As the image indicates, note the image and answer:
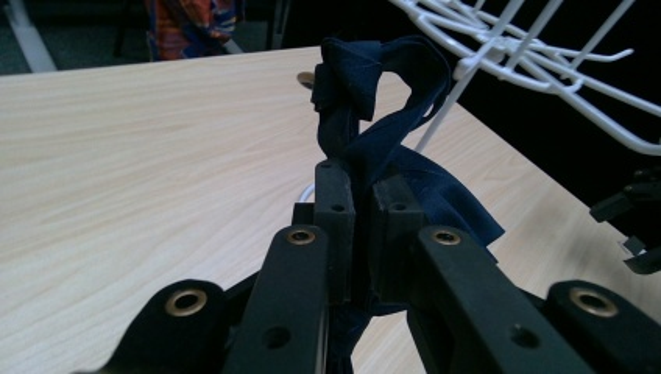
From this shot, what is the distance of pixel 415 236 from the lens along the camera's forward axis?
0.271ft

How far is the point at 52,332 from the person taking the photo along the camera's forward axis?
201mm

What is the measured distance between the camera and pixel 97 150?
0.974 ft

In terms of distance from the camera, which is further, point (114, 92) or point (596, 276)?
point (596, 276)

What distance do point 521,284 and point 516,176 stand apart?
0.208 metres

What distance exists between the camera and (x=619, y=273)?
43.6 cm

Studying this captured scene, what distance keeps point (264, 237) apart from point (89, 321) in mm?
132

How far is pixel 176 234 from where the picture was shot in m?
0.270

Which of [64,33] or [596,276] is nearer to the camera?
[596,276]

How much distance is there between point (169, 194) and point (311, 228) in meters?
0.253

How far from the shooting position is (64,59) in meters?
1.262

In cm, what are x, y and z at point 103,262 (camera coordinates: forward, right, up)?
(23.7, -16.0, -5.3)

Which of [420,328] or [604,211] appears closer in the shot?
[420,328]

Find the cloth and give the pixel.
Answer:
(374,100)

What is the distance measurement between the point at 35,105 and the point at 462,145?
1.703 feet

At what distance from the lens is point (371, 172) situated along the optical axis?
10.0cm

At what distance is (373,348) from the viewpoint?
0.855 feet

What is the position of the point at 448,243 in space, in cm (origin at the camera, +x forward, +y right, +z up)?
(7.3, 2.6, -1.2)
